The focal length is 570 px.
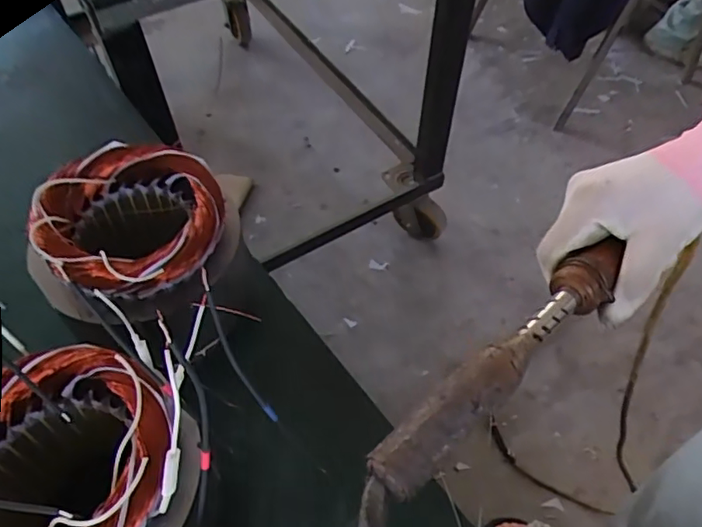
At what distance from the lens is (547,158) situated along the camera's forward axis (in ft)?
5.353

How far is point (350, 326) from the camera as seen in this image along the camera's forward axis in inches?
50.21

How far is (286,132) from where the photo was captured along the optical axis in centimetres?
155.0

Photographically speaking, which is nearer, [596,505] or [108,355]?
[108,355]

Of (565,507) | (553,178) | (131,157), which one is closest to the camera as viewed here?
(131,157)

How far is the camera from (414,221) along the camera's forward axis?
1.277 m

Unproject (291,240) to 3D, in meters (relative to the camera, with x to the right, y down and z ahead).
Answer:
(-0.143, -0.055, 1.372)

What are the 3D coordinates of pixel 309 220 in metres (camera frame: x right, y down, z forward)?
(-0.102, -0.106, 1.409)

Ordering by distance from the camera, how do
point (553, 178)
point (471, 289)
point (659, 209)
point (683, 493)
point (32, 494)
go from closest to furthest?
1. point (659, 209)
2. point (32, 494)
3. point (683, 493)
4. point (471, 289)
5. point (553, 178)

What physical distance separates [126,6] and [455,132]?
3.323ft

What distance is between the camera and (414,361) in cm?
126.5

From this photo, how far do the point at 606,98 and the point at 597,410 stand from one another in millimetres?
1025

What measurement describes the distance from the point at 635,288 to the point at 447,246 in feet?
3.633

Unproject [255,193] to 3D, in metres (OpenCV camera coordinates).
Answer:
(-0.242, -0.175, 1.441)

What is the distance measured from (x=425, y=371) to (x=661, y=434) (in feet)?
1.695

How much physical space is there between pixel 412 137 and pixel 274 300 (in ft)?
5.903

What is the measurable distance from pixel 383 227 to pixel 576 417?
23.51 inches

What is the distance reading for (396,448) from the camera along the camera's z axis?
0.260 meters

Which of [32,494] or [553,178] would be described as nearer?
[32,494]

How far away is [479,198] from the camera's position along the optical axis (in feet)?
4.910

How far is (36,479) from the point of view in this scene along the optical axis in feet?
1.214

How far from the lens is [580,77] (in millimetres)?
1772

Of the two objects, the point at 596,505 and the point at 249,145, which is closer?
the point at 596,505
